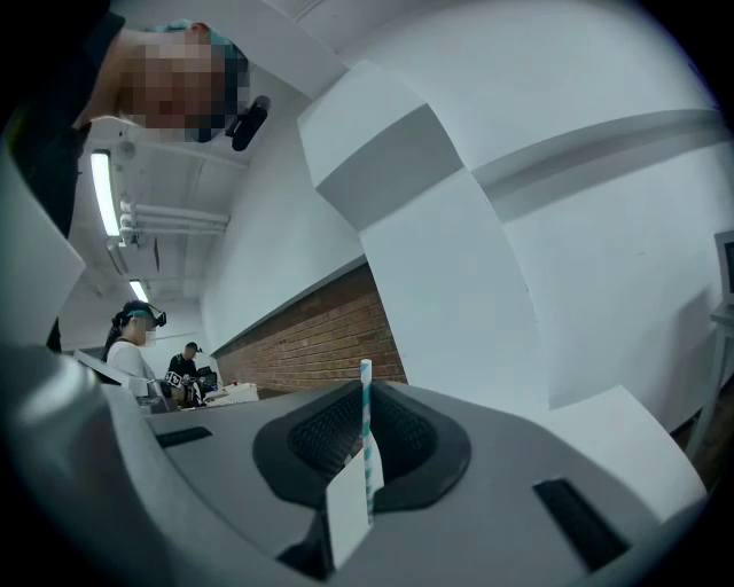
**Judge whether the straw lies more than 5 centimeters away from the camera. True or false?**
true

**How far is point column 252, row 308 from where the picture was taken, in cm?**
125.4 centimeters

